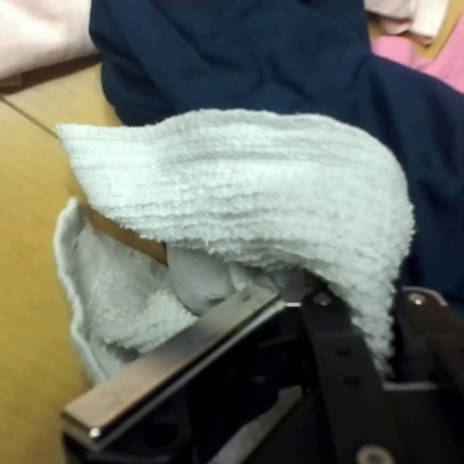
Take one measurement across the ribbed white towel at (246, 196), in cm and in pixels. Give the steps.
Physical size: about 4.8 cm
Endpoints: (215, 256), (289, 115)
Size in pixels = sqrt((289 - 215)^2 + (256 - 115)^2) = 159 px
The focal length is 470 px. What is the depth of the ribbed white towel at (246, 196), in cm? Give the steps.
Distance = focal length * physical size / size in pixels = 470 * 4.8 / 159 = 14.2 cm
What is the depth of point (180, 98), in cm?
18.8
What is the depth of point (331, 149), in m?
0.140
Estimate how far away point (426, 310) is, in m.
0.128
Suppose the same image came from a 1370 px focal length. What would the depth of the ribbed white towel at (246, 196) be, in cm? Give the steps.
Distance = focal length * physical size / size in pixels = 1370 * 4.8 / 159 = 41.4 cm
